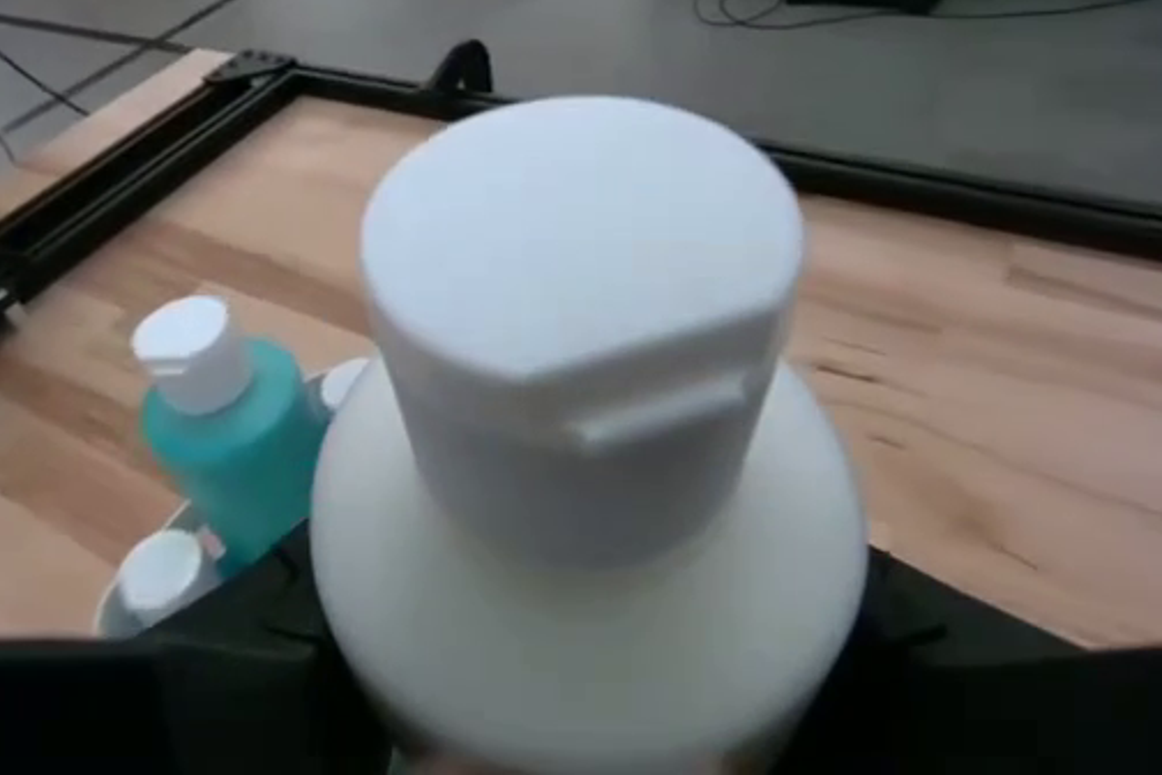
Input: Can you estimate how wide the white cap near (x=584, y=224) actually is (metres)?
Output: 0.023 metres.
